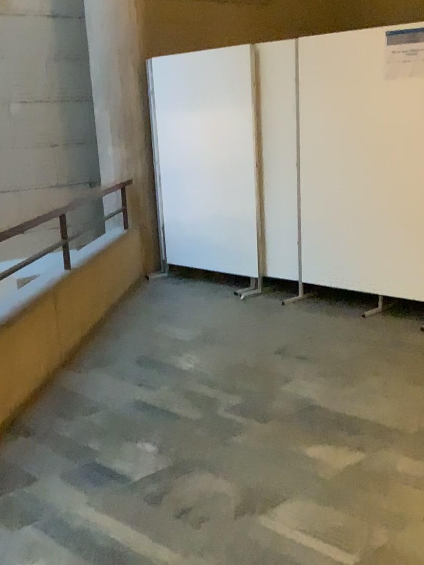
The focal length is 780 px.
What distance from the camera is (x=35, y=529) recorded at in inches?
112

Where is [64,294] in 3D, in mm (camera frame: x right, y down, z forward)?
(-937, 80, 4974)

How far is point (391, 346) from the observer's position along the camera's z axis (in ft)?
15.7

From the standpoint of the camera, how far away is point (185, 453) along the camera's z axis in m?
3.45

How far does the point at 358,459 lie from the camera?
327 centimetres

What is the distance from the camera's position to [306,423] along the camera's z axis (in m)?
3.69

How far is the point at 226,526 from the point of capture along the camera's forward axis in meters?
2.81

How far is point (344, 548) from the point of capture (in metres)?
2.61

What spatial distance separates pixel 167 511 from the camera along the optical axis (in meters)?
2.94

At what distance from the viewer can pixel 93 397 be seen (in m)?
4.18
